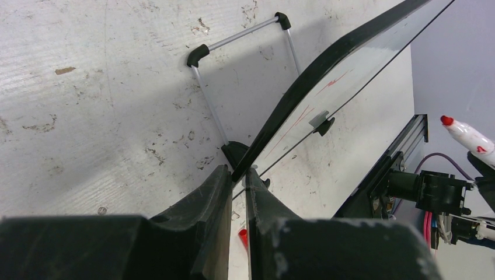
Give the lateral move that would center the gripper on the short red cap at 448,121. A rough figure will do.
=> right: 9 centimeters
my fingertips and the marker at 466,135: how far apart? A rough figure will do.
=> 11 centimeters
